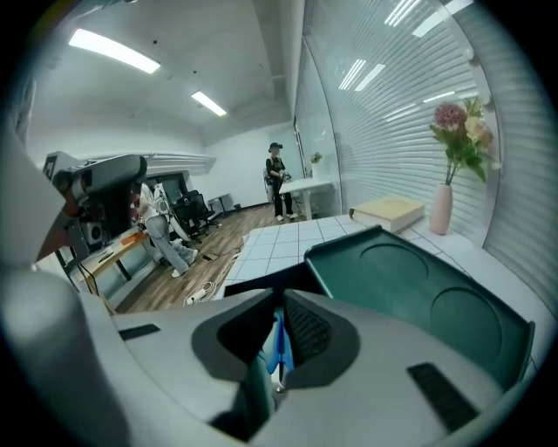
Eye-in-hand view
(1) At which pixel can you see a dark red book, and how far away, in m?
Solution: not visible
